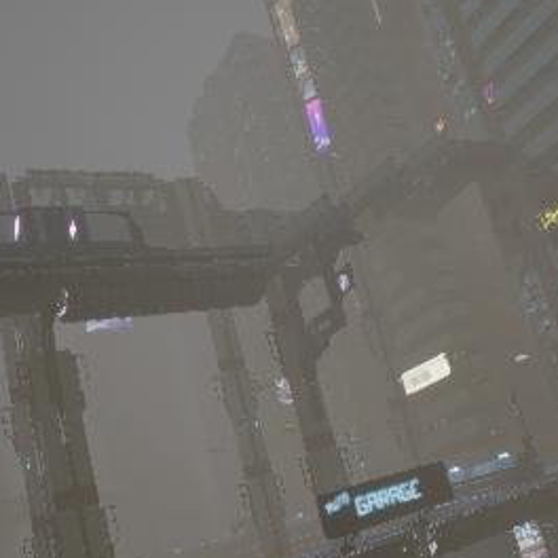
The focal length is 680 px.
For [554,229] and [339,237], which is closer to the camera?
[339,237]

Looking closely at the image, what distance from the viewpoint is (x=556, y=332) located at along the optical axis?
178 ft

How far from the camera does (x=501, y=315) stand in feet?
236

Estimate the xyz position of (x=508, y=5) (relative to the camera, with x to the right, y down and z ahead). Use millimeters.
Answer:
(19242, -22440, 55743)

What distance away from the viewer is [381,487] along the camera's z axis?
31.8m

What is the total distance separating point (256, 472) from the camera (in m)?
53.8

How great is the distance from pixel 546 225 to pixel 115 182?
38.4 meters

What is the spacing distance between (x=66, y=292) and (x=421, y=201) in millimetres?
35219

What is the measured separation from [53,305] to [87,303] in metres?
1.79

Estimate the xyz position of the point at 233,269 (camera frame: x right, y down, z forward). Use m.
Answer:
(-2.44, -0.43, 41.68)

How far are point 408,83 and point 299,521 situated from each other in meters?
52.3

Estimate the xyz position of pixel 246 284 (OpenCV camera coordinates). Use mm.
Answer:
(-1717, 467, 42260)

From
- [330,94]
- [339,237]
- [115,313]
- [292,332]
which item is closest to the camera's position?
[115,313]

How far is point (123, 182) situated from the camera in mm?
65443

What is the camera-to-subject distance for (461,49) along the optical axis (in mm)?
63995

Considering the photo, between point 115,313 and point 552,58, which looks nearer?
point 115,313

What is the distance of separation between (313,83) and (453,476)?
49.7m

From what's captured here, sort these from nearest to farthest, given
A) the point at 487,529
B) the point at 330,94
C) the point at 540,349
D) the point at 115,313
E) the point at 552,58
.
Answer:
1. the point at 487,529
2. the point at 115,313
3. the point at 552,58
4. the point at 540,349
5. the point at 330,94

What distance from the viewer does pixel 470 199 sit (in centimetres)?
7720

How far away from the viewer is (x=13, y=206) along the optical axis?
55.7 meters

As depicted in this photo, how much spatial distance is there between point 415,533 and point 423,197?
33.3 metres

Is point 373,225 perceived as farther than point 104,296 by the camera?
Yes

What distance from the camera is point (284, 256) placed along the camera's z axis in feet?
143
